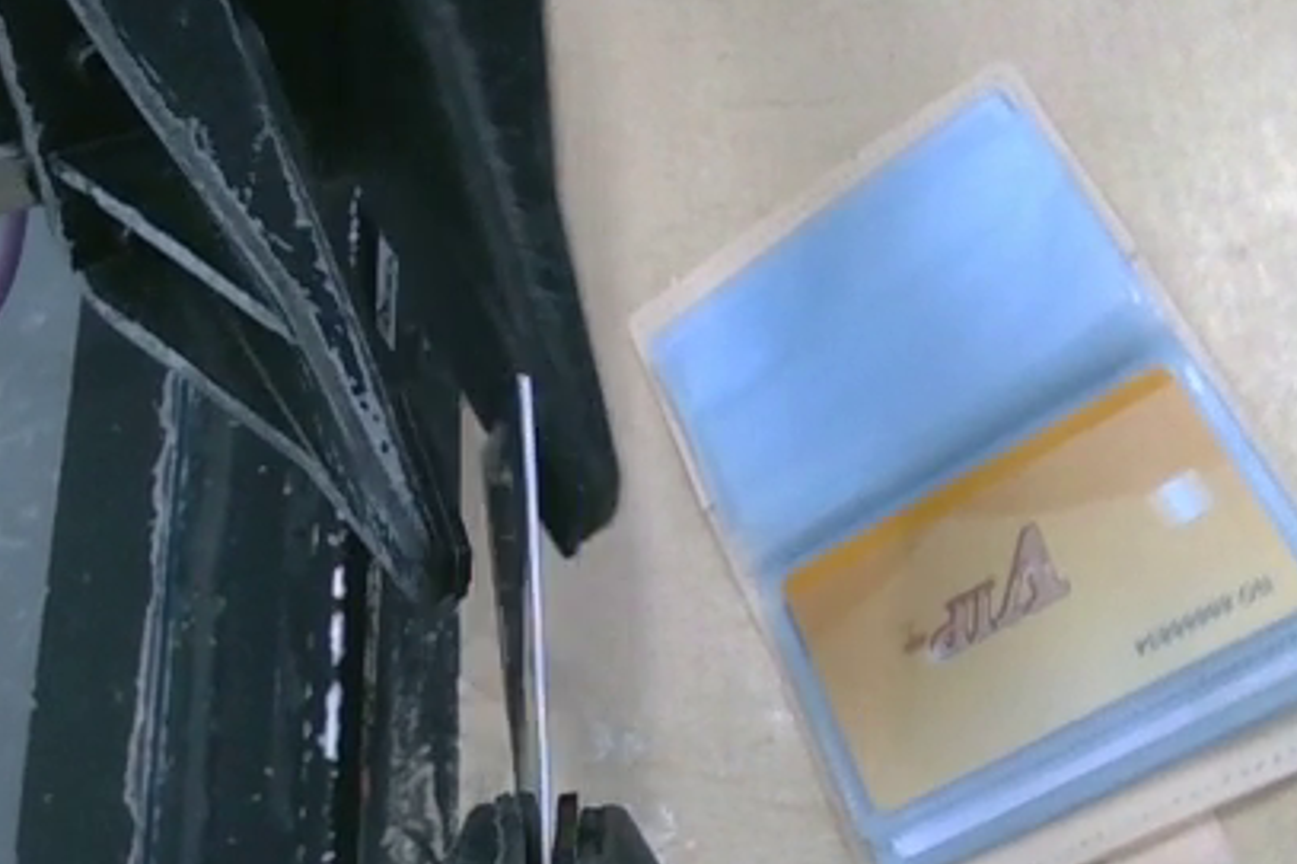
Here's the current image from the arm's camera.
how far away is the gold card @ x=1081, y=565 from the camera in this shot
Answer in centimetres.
25.5

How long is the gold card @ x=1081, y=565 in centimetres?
8.5

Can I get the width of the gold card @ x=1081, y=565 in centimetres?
5.2

